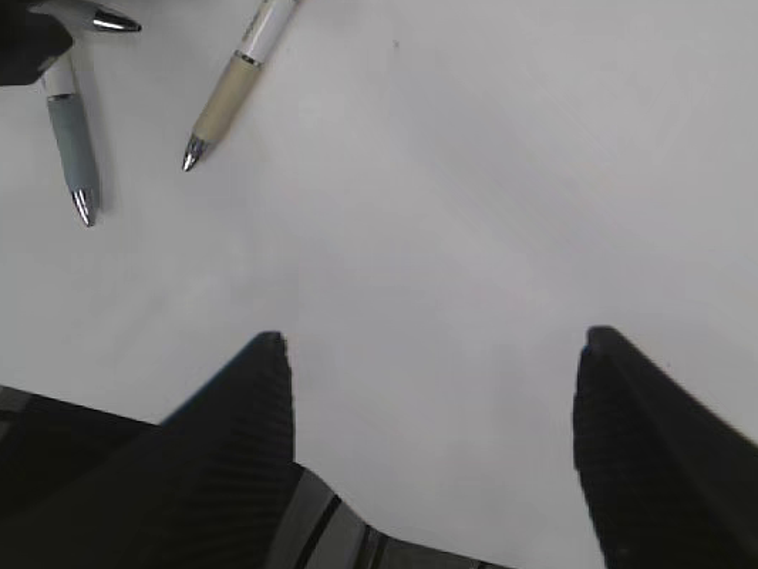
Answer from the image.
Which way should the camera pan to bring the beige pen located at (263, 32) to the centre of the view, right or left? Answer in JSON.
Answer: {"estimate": "left"}
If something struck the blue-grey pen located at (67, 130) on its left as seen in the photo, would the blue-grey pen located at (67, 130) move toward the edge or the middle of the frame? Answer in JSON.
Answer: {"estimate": "the middle"}
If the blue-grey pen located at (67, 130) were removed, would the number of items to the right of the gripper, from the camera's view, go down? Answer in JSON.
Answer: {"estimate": "no"}
